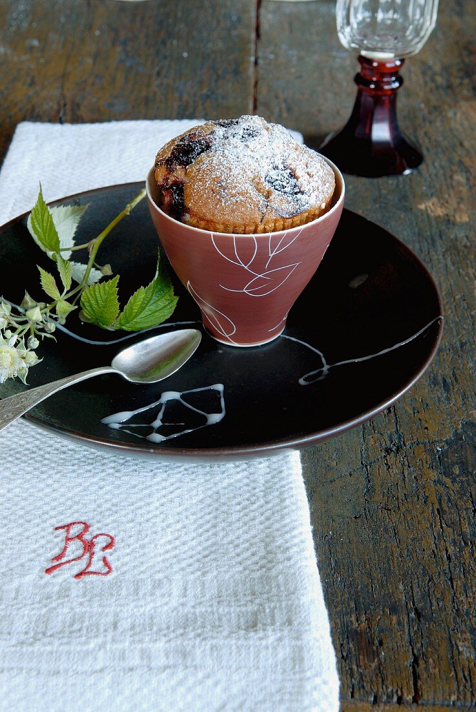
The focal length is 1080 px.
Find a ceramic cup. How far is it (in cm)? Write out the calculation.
Position in the image: (245, 270)
Opposite edges: (176, 274), (319, 264)
Apparent span = sqrt((319 - 176)**2 + (274 - 264)**2) = 143 px
Physical span ~ 5.8 cm
Distance from the camera = focal length * physical span / apparent span = 1080 * 5.8 / 143 = 43.8 cm
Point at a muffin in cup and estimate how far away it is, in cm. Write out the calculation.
Position in the image: (242, 222)
Opposite edges: (234, 120), (255, 344)
Apparent span = sqrt((255 - 234)**2 + (344 - 120)**2) = 225 px
Physical span ~ 9.1 cm
Distance from the camera = focal length * physical span / apparent span = 1080 * 9.1 / 225 = 43.7 cm
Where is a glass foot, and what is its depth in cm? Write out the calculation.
Position in the image: (373, 126)
Opposite edges: (368, 177), (380, 62)
Apparent span = sqrt((380 - 368)**2 + (177 - 62)**2) = 116 px
Physical span ~ 6.8 cm
Distance from the camera = focal length * physical span / apparent span = 1080 * 6.8 / 116 = 63.3 cm
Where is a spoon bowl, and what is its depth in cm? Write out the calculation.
Position in the image: (156, 356)
Opposite edges: (118, 371), (200, 338)
Apparent span = sqrt((200 - 118)**2 + (371 - 338)**2) = 88 px
Physical span ~ 3.7 cm
Distance from the camera = focal length * physical span / apparent span = 1080 * 3.7 / 88 = 45.4 cm
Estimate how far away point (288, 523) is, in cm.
39.1
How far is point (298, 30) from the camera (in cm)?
81.8
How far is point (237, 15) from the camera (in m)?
0.830
